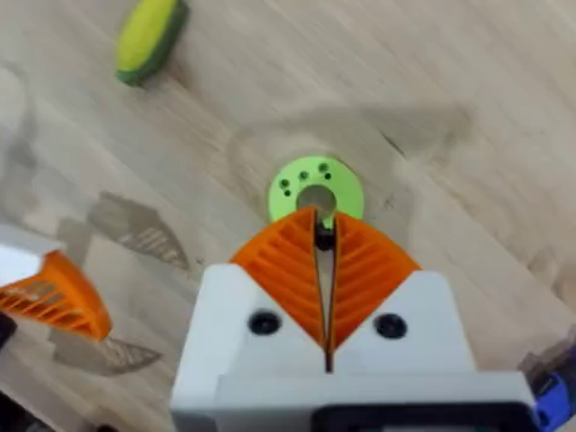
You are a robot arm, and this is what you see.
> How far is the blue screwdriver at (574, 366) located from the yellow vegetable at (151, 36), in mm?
485 millimeters.
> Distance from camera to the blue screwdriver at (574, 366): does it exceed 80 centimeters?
No.
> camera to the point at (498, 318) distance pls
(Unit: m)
0.431 meters.
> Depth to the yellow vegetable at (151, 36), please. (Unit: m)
0.369 meters.
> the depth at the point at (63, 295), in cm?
27.3 centimeters.
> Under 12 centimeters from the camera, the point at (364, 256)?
No.
